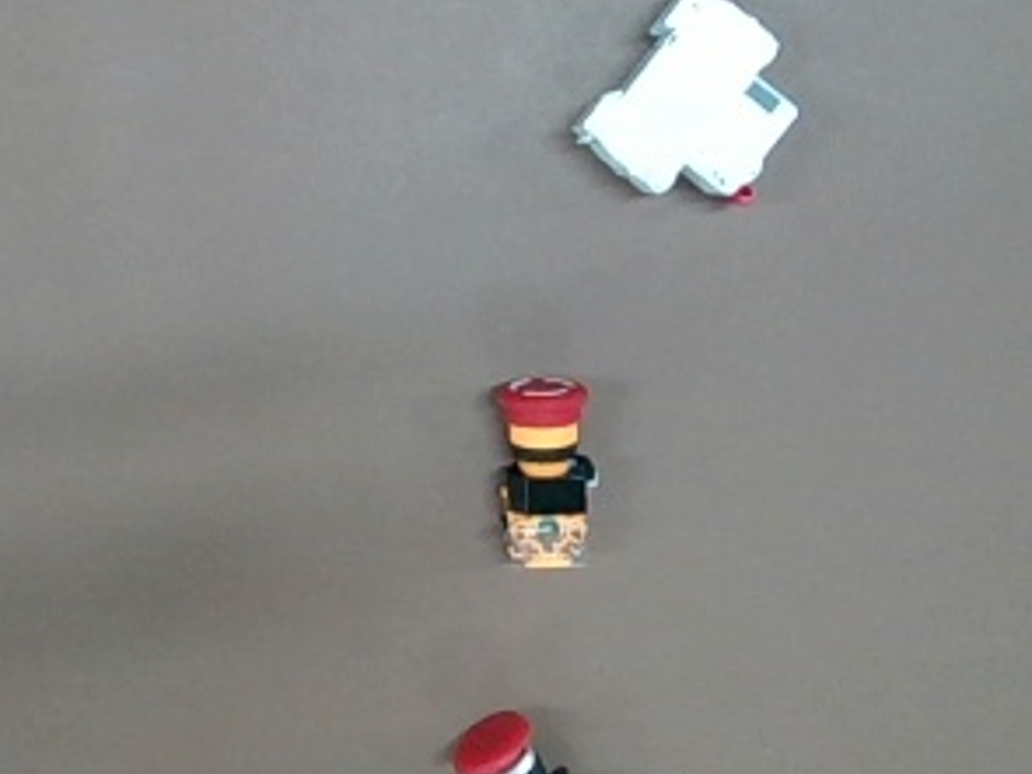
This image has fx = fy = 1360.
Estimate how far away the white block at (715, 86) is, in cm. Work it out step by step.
Physical span ≈ 8.1 cm
Opposite edges: (637, 188), (764, 25)
Apparent span = √((764 − 637)² + (188 − 25)²) = 207 px
Depth = focal length × physical span ÷ apparent span = 1360 × 8.1 ÷ 207 = 53.2 cm
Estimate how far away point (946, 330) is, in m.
0.58
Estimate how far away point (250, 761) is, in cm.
61.3
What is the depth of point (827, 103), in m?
0.57
